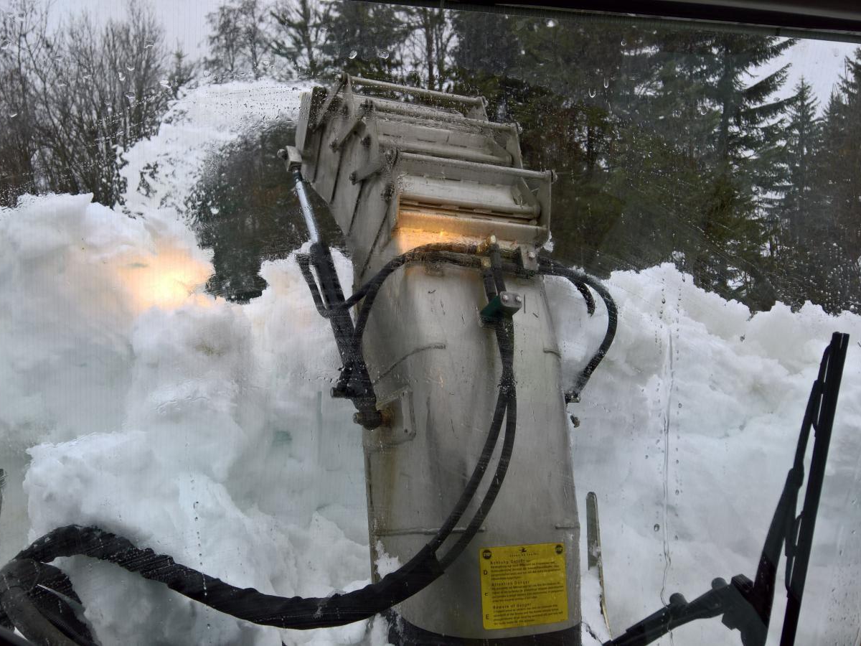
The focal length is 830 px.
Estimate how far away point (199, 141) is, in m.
1.616
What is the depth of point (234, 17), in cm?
147.1
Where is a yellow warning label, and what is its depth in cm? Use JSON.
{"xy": [523, 586], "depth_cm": 151.5}
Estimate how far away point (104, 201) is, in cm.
153.3
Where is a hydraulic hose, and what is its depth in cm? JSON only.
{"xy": [336, 603], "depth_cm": 152.5}
